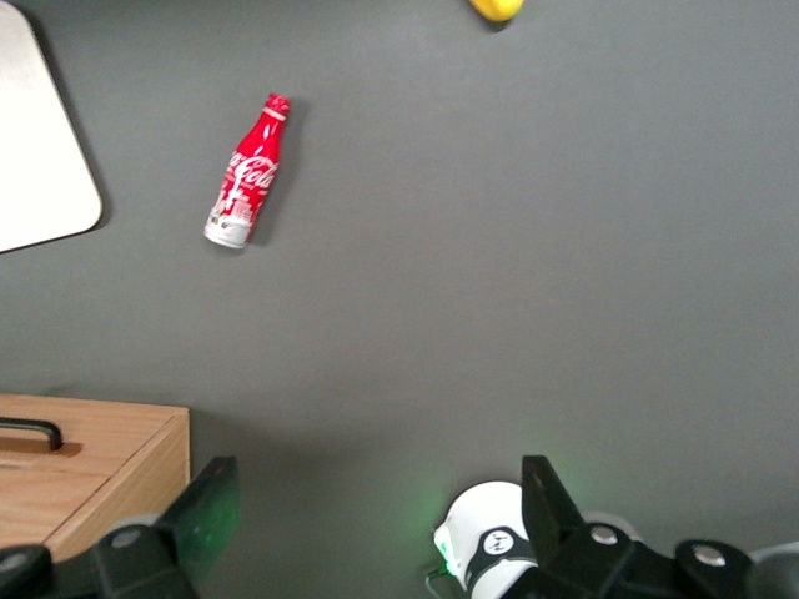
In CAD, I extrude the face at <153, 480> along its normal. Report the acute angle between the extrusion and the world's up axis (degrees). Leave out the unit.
89

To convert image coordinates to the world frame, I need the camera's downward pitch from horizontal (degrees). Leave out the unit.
76

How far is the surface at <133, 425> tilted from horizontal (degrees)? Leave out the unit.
89

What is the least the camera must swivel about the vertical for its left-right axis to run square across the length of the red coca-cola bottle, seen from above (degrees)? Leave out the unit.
28

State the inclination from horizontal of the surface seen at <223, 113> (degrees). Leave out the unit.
0

